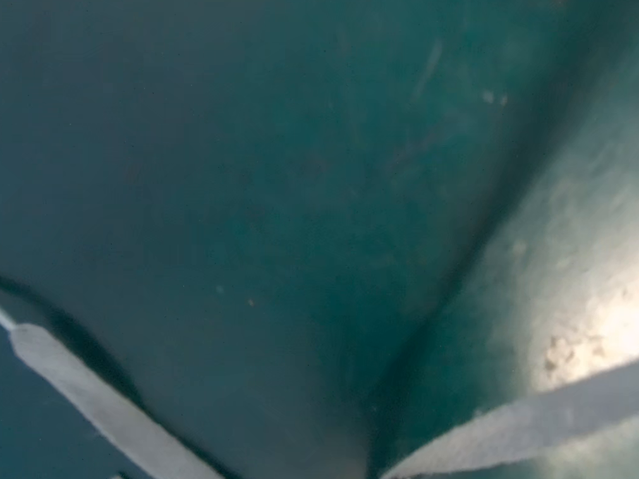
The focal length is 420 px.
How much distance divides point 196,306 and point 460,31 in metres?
0.075

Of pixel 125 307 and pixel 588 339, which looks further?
pixel 125 307

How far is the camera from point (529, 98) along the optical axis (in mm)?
73

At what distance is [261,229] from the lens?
9.1 cm

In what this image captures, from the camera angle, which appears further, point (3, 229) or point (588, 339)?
point (3, 229)

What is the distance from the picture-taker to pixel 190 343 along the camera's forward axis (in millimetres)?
101

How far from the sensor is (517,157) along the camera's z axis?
75 mm

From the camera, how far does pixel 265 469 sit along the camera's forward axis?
0.103m

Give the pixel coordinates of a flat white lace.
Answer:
[600, 404]

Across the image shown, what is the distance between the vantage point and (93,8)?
0.090m

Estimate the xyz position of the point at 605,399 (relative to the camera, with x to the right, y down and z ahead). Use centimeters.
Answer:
(5.8, 3.0, 7.8)

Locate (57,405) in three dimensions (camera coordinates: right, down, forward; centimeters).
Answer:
(-6.3, 3.8, 11.3)

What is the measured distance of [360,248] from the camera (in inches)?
3.39

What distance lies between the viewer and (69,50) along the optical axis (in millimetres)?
93

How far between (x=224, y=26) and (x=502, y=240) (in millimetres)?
65

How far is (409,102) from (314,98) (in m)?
0.018

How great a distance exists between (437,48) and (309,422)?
0.078 meters
